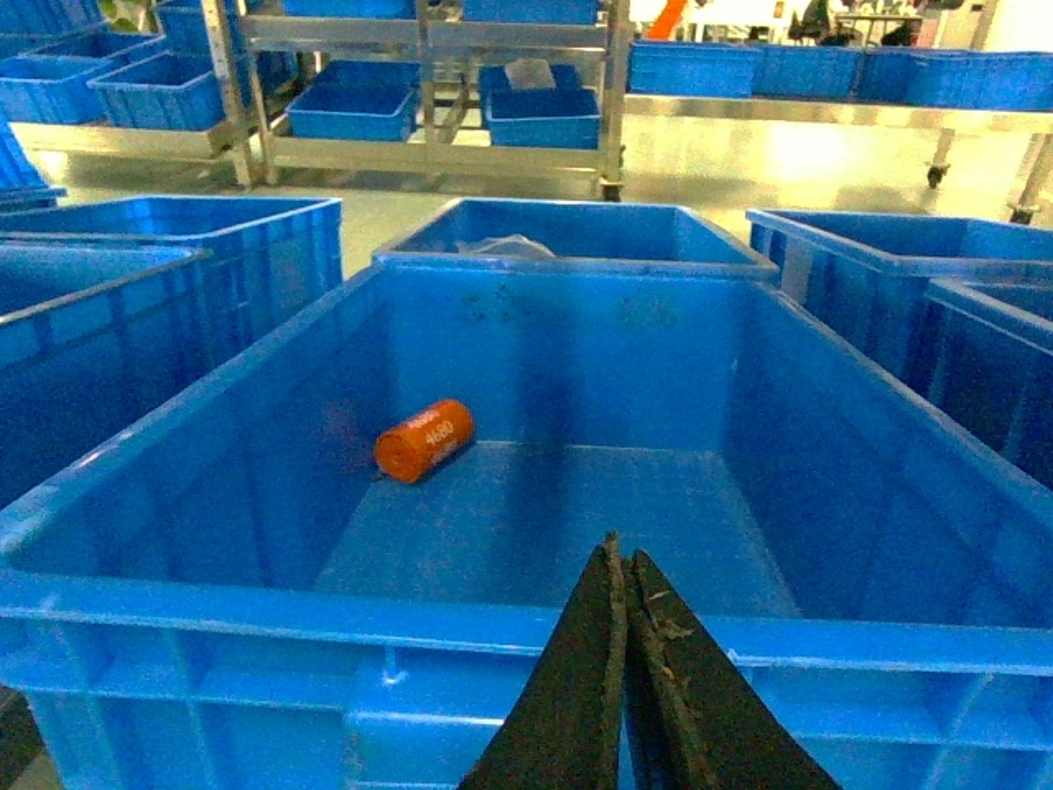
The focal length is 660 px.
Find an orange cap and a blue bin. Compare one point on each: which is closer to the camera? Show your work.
Orange cap: pixel (433, 435), depth ≈ 53.2 cm
Blue bin: pixel (236, 609), depth ≈ 15.6 cm
Comparison: 15.6 < 53.2
Closer to the camera: blue bin
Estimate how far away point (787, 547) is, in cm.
42.3
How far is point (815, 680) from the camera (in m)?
0.161
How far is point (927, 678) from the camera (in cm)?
16.2
